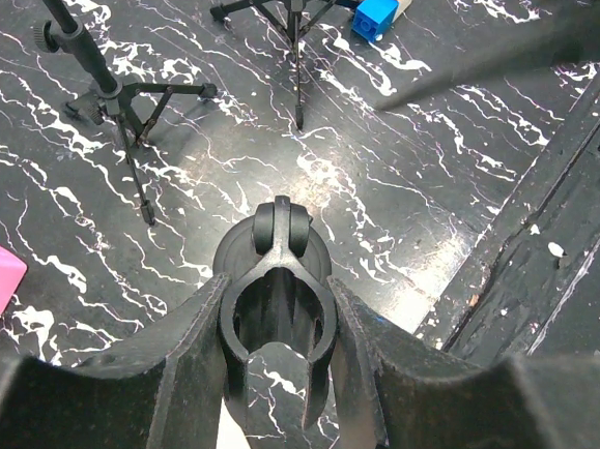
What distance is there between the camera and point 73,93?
1.452ft

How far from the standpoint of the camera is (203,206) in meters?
0.418

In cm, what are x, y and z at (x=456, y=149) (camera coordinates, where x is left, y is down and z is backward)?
(-17.2, -8.2, -45.4)

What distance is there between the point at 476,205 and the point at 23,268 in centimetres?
46.6

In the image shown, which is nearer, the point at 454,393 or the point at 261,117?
the point at 454,393

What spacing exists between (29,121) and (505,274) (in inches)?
21.01

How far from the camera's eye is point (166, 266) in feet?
1.308

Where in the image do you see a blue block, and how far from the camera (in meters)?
(376, 11), 0.457 meters

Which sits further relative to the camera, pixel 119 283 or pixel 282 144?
pixel 282 144

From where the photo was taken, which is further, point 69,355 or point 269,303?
point 69,355

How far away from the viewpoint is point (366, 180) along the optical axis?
437 millimetres

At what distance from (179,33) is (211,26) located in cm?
3.8

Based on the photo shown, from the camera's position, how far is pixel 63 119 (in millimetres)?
434

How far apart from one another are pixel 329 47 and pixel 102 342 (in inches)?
15.89

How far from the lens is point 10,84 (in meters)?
0.441

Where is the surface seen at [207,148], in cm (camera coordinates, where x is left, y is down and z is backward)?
(9.9, -8.2, -43.5)

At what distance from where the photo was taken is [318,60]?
1.553 ft

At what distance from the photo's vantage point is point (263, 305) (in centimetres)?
13.4
